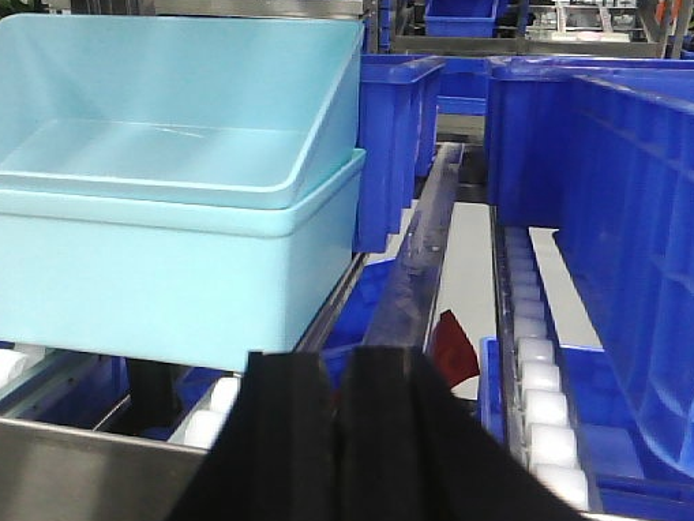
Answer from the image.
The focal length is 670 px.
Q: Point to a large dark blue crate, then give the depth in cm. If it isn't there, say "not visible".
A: (657, 263), 35.7 centimeters
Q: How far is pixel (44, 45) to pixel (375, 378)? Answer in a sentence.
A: Measured point to point, pixel (44, 45) and pixel (375, 378) are 57.1 centimeters apart.
